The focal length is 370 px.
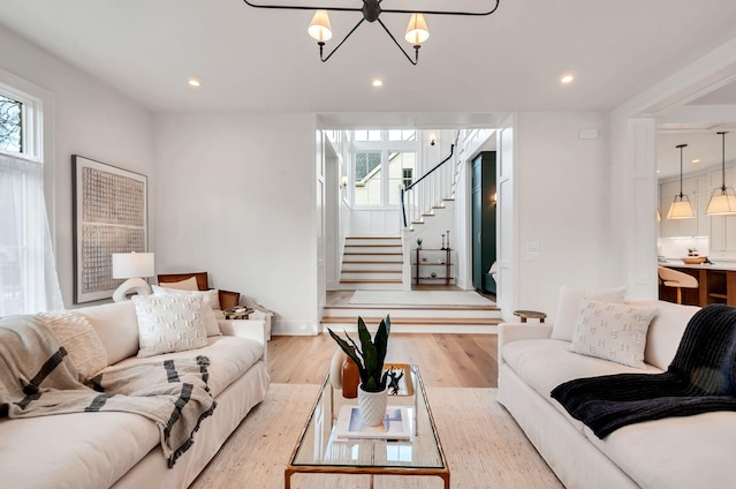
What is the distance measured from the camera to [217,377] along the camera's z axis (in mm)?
2071

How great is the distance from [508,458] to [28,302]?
12.0ft

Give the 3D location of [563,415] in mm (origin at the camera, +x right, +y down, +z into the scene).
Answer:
(982, 857, 1831)

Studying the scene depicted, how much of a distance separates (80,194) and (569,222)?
17.3 ft

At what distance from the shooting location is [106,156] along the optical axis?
3.80 metres

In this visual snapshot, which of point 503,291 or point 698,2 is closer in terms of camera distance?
point 698,2

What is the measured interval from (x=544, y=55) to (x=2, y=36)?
4.27 metres

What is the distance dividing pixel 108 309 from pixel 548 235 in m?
4.50

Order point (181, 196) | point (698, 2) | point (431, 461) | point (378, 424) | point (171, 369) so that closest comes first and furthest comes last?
1. point (431, 461)
2. point (378, 424)
3. point (171, 369)
4. point (698, 2)
5. point (181, 196)

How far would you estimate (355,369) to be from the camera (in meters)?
1.87

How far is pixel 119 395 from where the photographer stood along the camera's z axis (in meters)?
1.71

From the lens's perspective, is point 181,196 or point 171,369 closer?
point 171,369

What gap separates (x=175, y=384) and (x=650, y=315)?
2696 mm

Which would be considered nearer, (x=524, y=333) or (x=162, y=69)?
(x=524, y=333)

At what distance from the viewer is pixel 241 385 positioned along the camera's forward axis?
2.37 meters

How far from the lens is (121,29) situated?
280cm

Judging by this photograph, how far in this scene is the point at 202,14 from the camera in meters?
2.61

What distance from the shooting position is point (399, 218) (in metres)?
9.11

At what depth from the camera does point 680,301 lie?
5107 mm

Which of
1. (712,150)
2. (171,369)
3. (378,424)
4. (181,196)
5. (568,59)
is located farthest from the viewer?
(712,150)

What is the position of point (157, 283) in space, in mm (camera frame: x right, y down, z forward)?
(-2565, 471, 4461)

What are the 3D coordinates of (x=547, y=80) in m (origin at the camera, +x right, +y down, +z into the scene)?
(1.80, -1.64, 3.66)

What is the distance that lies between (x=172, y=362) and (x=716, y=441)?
2.46 metres
